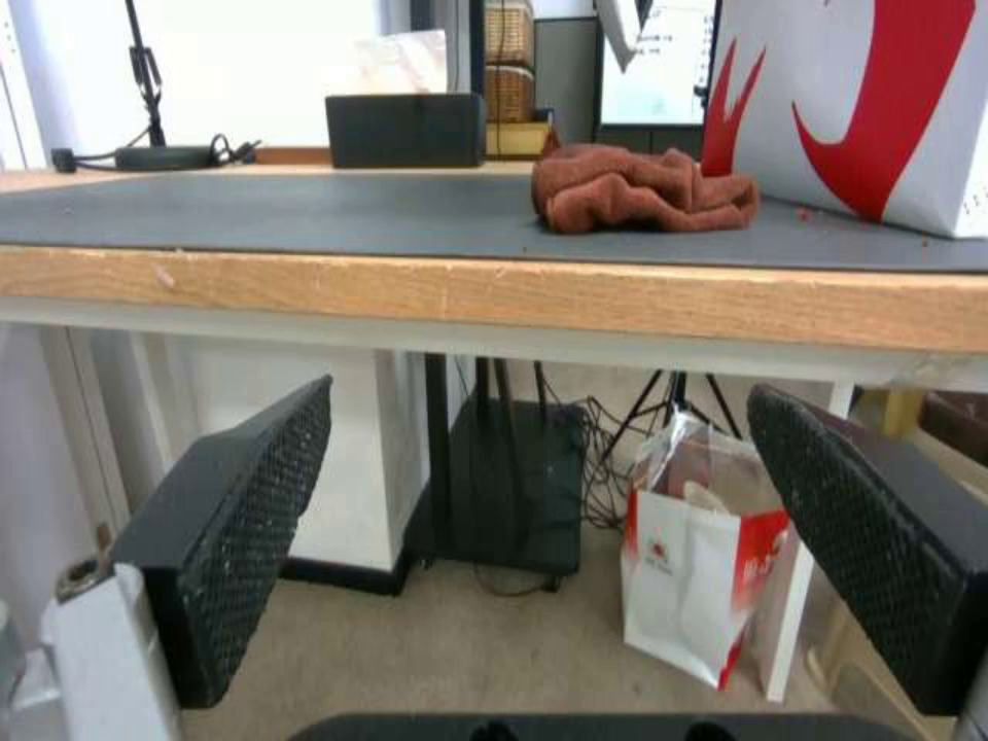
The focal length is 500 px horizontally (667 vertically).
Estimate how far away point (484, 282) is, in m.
0.241
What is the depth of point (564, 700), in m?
0.967
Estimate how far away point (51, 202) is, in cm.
44.0
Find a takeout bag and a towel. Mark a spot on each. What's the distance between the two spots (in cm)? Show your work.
Takeout bag: pixel (705, 526), depth ~ 92.7 cm
Towel: pixel (588, 186), depth ~ 27.9 cm
Gap in the image plane ~ 44.5 cm
Depth gap = 92.7 - 27.9 = 64.8 cm
Total distance = sqrt(gap in the image plane**2 + depth gap**2) = sqrt(44.5**2 + 64.8**2) = 78.6 cm
